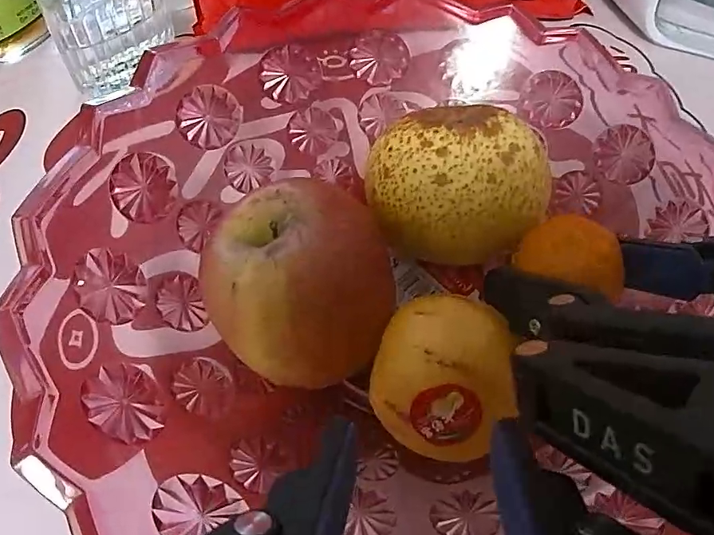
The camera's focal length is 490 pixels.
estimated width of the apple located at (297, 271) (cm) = 6.0
